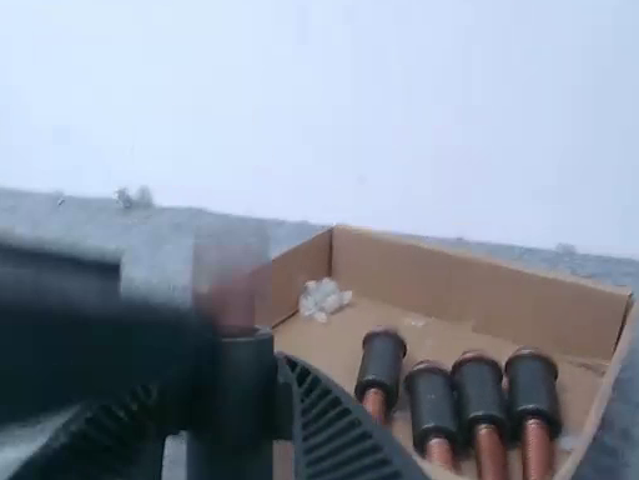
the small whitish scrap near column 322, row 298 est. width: 2.1 cm
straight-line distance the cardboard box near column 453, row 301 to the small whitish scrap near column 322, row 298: 6.5 cm
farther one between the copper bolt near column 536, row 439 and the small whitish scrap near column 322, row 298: the small whitish scrap
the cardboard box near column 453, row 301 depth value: 28.1 cm
